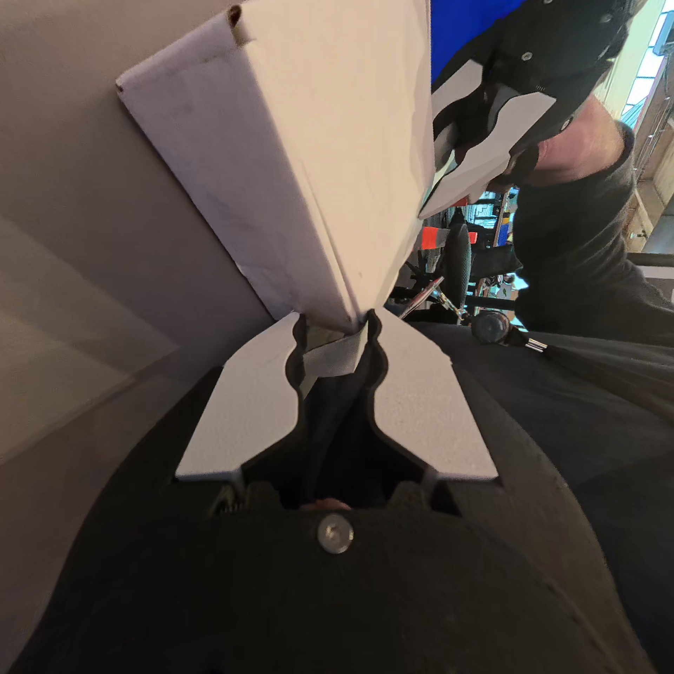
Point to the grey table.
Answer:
(73, 262)

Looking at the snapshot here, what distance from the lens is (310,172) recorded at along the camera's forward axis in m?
0.084

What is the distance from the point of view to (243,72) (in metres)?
0.062

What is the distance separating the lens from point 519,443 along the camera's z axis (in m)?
0.068

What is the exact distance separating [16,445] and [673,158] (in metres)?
6.624

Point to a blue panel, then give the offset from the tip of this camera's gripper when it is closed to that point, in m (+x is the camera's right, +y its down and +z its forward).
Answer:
(456,29), offset (0.123, -0.307, 0.149)

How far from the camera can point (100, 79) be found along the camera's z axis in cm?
8.1

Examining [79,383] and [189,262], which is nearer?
[79,383]

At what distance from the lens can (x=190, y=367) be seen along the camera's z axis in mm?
122

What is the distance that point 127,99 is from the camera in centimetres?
7.9

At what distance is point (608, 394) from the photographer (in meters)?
0.238

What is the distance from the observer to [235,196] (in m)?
0.092

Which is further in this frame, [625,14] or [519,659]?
[625,14]

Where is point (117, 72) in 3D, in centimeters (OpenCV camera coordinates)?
(-6.5, -7.8, 8.4)

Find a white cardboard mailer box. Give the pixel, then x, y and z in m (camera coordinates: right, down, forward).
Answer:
[321, 153], at (-0.005, -0.056, 0.086)

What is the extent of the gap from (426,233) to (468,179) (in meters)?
1.188

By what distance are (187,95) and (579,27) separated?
255 mm

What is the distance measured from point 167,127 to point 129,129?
0.062 ft

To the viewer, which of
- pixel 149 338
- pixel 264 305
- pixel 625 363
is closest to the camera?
pixel 149 338

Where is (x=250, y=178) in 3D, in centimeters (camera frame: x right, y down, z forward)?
(-2.6, -4.7, 8.4)
